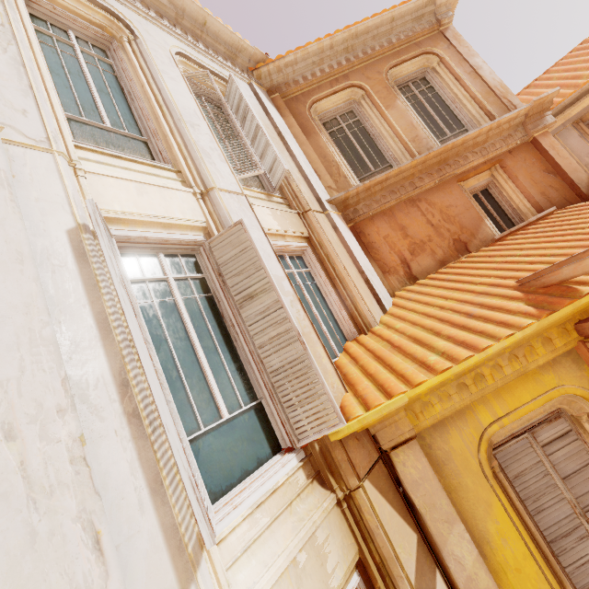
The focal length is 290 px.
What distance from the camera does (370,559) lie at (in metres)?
2.78

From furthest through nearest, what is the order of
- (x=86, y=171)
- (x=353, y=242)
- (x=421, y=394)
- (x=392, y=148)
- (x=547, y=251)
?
(x=392, y=148) → (x=353, y=242) → (x=547, y=251) → (x=421, y=394) → (x=86, y=171)

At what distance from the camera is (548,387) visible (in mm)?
3641

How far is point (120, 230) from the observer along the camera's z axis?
2.94 metres

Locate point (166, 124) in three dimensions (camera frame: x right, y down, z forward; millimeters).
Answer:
(-1808, -2392, 4148)

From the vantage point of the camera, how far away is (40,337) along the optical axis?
175cm

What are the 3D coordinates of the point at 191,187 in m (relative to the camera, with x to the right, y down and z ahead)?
(-1.34, -1.40, 3.84)

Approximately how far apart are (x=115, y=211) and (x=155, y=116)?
2.26 metres

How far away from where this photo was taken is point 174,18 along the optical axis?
5.59 metres

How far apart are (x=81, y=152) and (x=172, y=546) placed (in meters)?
3.61

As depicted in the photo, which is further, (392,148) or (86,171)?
(392,148)

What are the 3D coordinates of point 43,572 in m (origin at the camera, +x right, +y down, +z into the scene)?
(-1.13, 1.25, 1.32)

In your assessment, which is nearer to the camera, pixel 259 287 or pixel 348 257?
pixel 259 287

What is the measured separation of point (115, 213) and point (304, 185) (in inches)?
159

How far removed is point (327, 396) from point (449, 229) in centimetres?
537

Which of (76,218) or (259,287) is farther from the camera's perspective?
(259,287)

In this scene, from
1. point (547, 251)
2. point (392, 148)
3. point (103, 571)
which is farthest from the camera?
point (392, 148)

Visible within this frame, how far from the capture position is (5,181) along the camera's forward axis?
81.4 inches

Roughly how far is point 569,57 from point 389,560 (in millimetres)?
15032

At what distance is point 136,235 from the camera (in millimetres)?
3027

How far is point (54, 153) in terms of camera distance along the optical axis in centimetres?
255

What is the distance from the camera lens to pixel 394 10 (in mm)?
7328

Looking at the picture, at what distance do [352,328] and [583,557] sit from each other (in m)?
3.81
